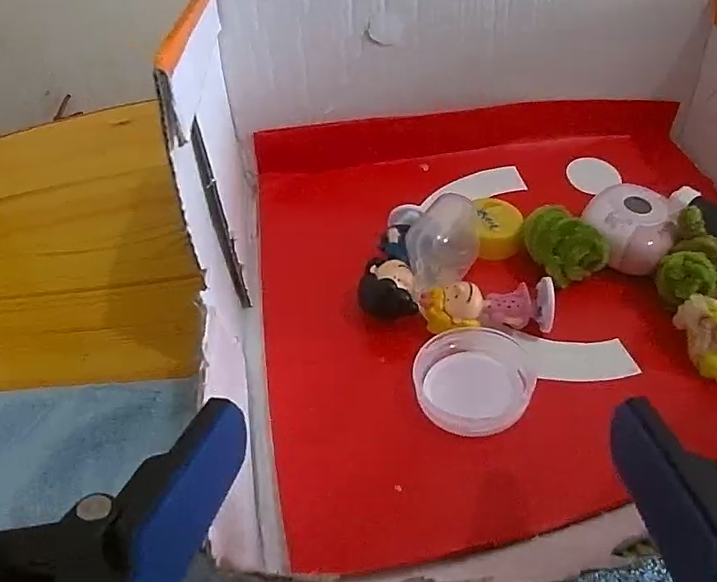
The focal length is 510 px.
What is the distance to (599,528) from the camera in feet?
0.400

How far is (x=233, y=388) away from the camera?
0.157 metres

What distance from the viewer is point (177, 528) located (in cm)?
8.0

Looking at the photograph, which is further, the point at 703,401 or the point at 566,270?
the point at 566,270

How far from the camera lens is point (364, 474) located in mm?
155

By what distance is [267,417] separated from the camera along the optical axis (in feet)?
0.566

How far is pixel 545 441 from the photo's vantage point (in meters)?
0.156

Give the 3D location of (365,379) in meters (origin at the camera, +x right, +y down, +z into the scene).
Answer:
(0.002, 0.032, 0.180)

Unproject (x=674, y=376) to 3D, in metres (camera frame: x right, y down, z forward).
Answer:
(0.119, 0.035, 0.165)

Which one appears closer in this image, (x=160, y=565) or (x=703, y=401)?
(x=160, y=565)

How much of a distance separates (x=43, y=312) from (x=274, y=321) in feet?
0.419

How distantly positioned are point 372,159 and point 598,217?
121 mm

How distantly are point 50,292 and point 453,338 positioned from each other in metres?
0.202

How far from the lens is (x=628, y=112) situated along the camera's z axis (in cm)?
26.1

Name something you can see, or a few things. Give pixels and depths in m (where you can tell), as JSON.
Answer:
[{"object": "open cardboard box", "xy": [476, 40], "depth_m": 0.226}, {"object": "yellow lid", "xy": [497, 227], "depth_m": 0.210}, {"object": "pink round case", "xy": [633, 230], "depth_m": 0.192}, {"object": "wooden table", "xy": [13, 255], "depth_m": 0.252}, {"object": "clear container", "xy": [443, 242]}, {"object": "clear round lid", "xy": [474, 384]}]

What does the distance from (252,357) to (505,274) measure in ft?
0.358

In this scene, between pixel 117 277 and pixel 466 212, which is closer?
pixel 466 212

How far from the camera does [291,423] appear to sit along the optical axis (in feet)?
0.559
